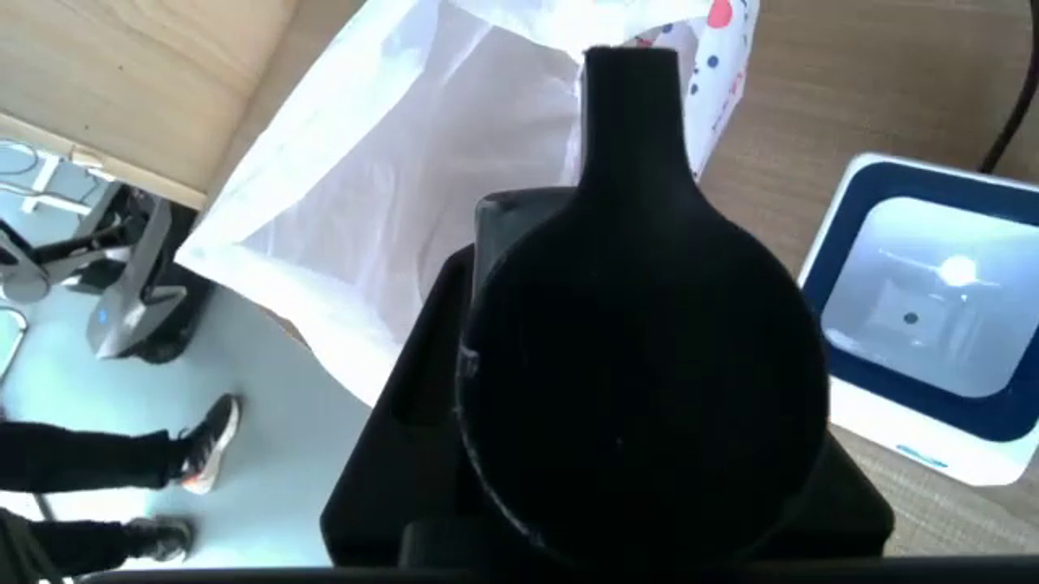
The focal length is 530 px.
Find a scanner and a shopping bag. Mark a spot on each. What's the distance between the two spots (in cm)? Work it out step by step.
Scanner: at (927, 339), depth: about 20.0 cm
Shopping bag: at (405, 193), depth: about 39.4 cm
Gap in the image plane: about 25.7 cm
Depth gap = 39.4 - 20.0 = 19.4 cm
Total distance = sqrt(gap in the image plane^2 + depth gap^2) = sqrt(25.7^2 + 19.4^2) = 32.2 cm
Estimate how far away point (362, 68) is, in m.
0.26
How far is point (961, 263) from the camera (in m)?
0.20
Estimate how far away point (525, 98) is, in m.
0.38
